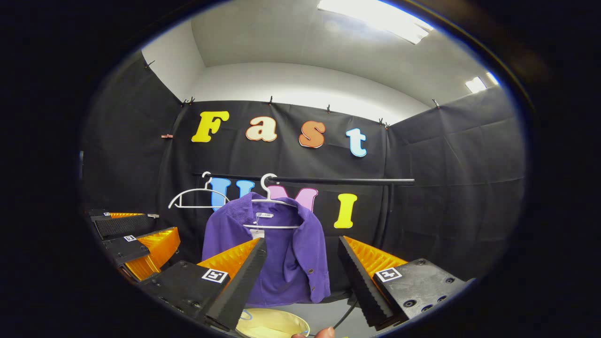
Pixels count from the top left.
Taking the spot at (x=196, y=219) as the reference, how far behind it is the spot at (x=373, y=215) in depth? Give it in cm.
around 26.3 centimeters
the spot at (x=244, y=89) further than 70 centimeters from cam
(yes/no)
yes
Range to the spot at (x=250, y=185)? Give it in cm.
around 96.9 centimeters
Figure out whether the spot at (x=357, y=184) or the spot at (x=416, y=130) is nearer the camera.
the spot at (x=357, y=184)
